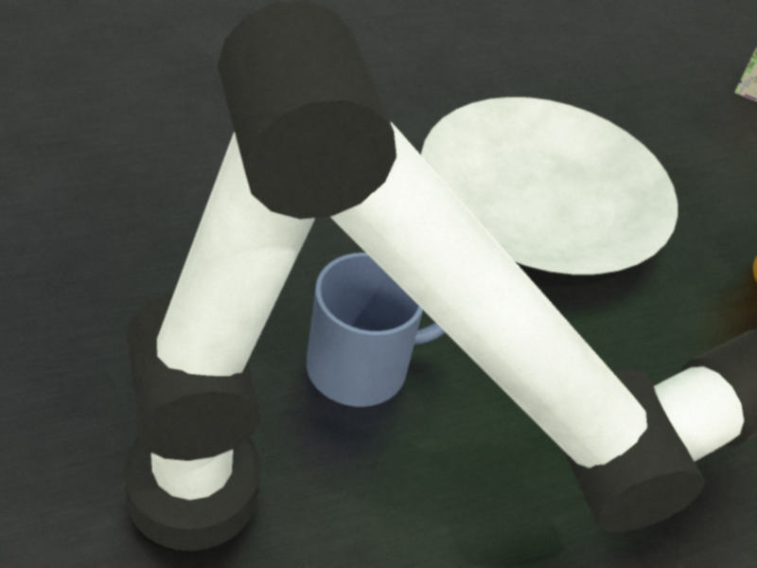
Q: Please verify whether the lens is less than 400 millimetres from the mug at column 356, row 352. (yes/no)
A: No.
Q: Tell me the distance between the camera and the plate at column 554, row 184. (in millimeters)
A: 859
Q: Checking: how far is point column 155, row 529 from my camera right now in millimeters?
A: 571
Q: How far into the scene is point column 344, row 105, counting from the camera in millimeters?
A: 367
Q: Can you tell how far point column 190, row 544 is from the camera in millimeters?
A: 577
